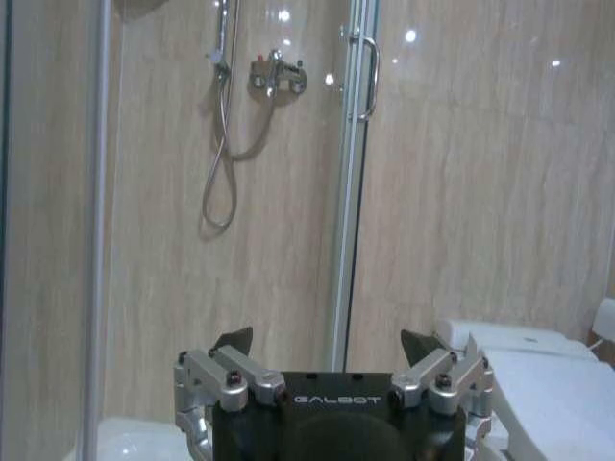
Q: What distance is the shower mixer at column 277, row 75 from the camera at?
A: 3.8 ft or so.
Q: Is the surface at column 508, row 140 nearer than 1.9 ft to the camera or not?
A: No.
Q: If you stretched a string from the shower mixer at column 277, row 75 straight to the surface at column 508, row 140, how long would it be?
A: Around 3.1 ft, point to point.
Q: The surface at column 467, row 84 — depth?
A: Depth: 4.1 ft.
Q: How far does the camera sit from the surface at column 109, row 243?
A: That's 3.8 ft.
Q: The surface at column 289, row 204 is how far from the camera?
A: Approximately 4.0 ft.
